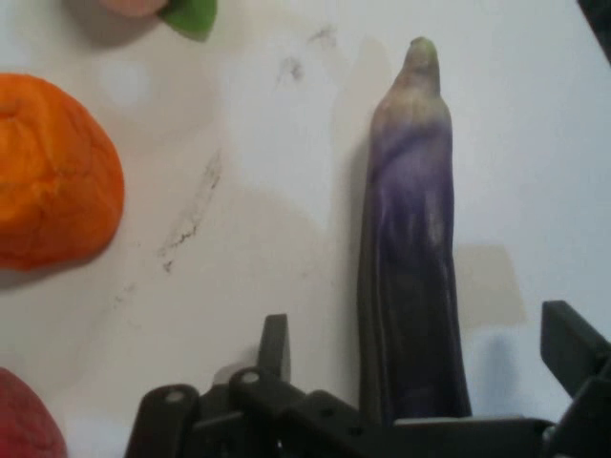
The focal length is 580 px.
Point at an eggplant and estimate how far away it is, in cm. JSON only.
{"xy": [412, 369], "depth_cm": 18.9}
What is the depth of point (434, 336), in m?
0.191
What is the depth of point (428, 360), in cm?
18.9
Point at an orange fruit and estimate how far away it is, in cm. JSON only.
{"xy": [62, 191], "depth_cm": 18.1}
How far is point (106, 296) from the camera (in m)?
0.216
